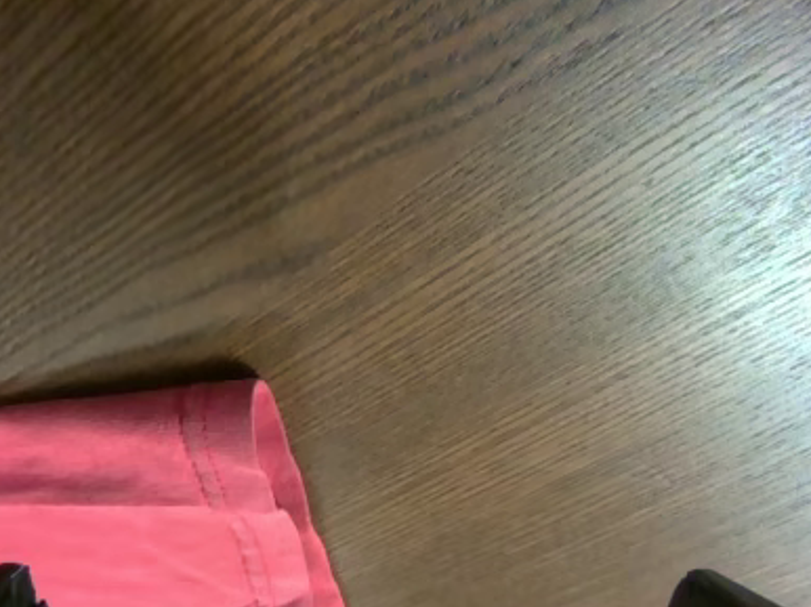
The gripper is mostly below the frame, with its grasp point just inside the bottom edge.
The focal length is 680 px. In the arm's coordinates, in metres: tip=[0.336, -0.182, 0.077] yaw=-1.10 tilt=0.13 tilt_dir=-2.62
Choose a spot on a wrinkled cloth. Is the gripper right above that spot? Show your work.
Wrinkled cloth: at (129, 490)
Spot straight below the gripper: (352, 310)
Error right in the image ≈ -0.064 m
Error up in the image ≈ -0.058 m
Image right, in the arm's axes = (cos(yaw), sin(yaw)) = (cos(-1.10), sin(-1.10)) = (0.454, -0.891)
Image up, in the arm's axes = (-sin(yaw), cos(yaw)) = (0.891, 0.454)
Move = error right * image right + error up * image up = -0.064 * (0.454, -0.891) + (-0.058) * (0.891, 0.454) = (-0.081, 0.031) m
Target = tip + move = (0.336, -0.182) + (-0.081, 0.031) = (0.255, -0.151) m
Distance to move = sqrt((-0.081)^2 + 0.031^2) = 0.087 m
Lined up (within 0.02 m)? 0.087 >= 0.02, so no
